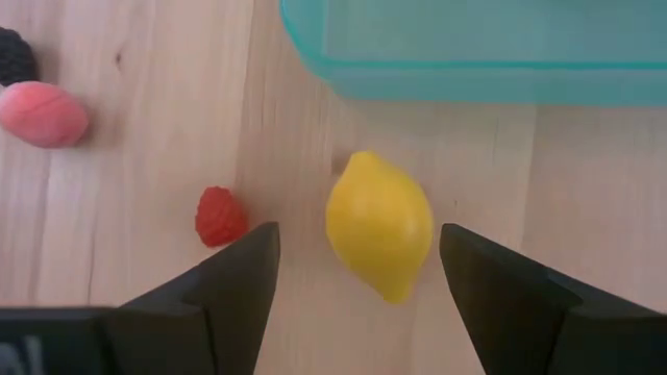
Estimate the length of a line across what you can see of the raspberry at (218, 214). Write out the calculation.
Real size ≈ 2.2 cm
Endpoints: (195, 224), (243, 205)
Size in pixels = √((243 − 195)² + (224 − 205)²) = 52 px
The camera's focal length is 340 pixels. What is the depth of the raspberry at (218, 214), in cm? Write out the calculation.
Distance = focal length × real size ÷ size in pixels = 340 × 2.2 ÷ 52 = 14.4 cm
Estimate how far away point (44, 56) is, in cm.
16.9
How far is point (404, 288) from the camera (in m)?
0.136
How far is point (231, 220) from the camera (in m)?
0.151
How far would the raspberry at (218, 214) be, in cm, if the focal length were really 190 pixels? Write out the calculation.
Distance = focal length × real size ÷ size in pixels = 190 × 2.2 ÷ 52 = 8.0 cm
